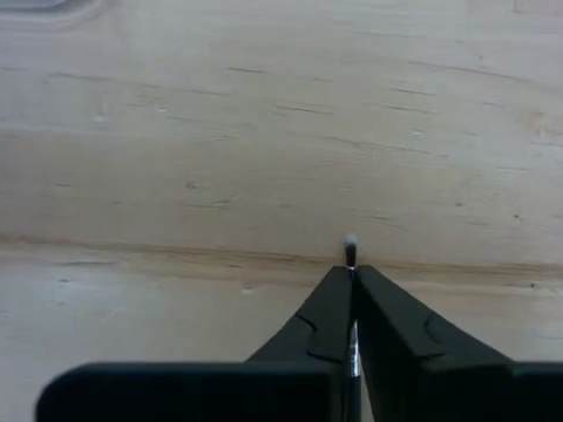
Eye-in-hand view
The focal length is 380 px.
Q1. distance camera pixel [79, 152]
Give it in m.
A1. roughly 0.114 m

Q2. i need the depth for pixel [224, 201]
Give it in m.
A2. roughly 0.109 m

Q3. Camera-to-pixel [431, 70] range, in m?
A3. roughly 0.101 m

